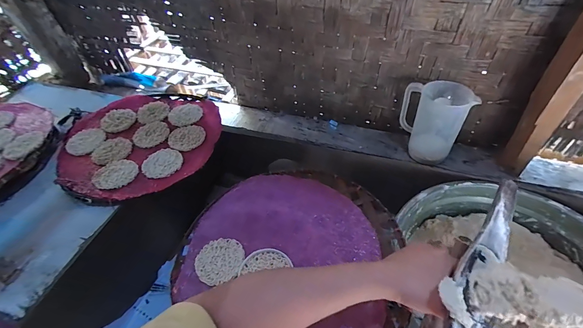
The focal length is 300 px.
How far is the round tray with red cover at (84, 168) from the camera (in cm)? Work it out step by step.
Edges: (56, 166), (222, 126)
Real span ≈ 39.2 cm
Apparent span = √((222 - 56)² + (166 - 126)²) = 171 px
Depth = focal length · real span / apparent span = 300 · 39.2 / 171 = 68.8 cm
